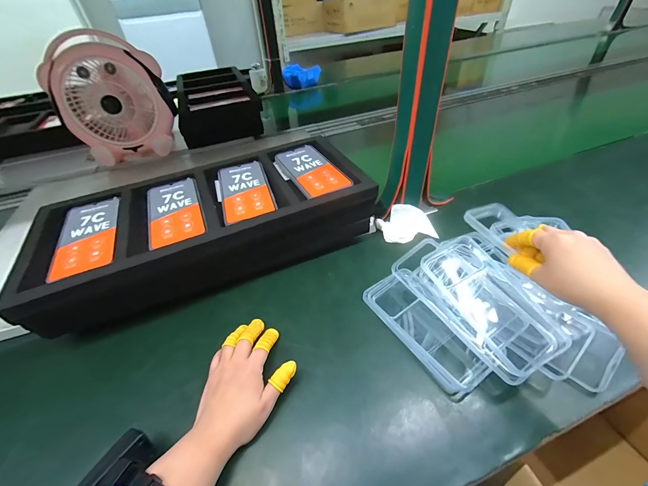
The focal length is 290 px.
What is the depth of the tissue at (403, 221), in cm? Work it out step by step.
Edges: (375, 223), (431, 223)
Actual span ≈ 9.9 cm
Span in the image = 431 - 375 = 56 px
Distance from the camera = focal length × actual span / span in the image = 290 × 9.9 / 56 = 51.3 cm
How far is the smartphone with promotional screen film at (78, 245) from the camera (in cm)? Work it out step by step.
Edges: (118, 197), (47, 282)
Actual span ≈ 15.8 cm
Span in the image = √((118 - 47)² + (282 - 197)²) = 111 px
Distance from the camera = focal length × actual span / span in the image = 290 × 15.8 / 111 = 41.3 cm
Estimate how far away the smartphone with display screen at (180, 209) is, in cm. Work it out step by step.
Edges: (147, 223), (201, 208)
Actual span ≈ 8.4 cm
Span in the image = √((201 - 147)² + (223 - 208)²) = 56 px
Distance from the camera = focal length × actual span / span in the image = 290 × 8.4 / 56 = 43.5 cm
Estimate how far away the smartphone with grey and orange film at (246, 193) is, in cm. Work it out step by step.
Edges: (236, 165), (252, 218)
Actual span ≈ 8.9 cm
Span in the image = √((252 - 236)² + (218 - 165)²) = 55 px
Distance from the camera = focal length × actual span / span in the image = 290 × 8.9 / 55 = 46.9 cm
